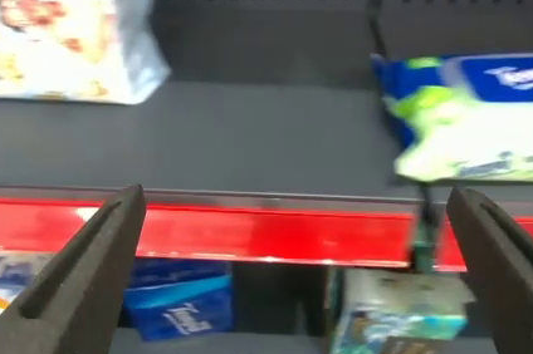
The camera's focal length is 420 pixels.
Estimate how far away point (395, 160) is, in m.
0.310
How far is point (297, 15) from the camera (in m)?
0.466
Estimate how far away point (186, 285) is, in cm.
55.1
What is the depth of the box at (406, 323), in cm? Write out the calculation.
Physical size ~ 14.2 cm
Edges: (338, 318), (461, 327)
Apparent size = sqrt((461 - 338)**2 + (327 - 318)**2) = 123 px
Distance from the camera = focal length * physical size / apparent size = 420 * 14.2 / 123 = 48.5 cm
